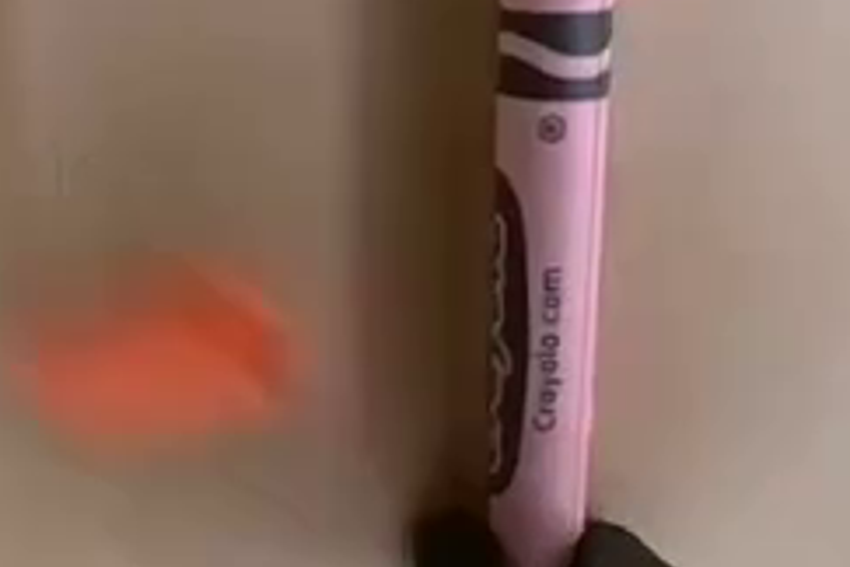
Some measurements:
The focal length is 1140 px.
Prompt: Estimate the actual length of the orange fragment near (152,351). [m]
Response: 0.024 meters

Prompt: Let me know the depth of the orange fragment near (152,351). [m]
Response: 0.099 meters

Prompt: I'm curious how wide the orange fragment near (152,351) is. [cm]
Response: 1.7 centimeters

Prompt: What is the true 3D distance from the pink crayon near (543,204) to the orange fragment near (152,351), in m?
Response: 0.037 meters

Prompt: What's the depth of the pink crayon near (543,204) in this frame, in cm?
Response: 8.7 centimeters

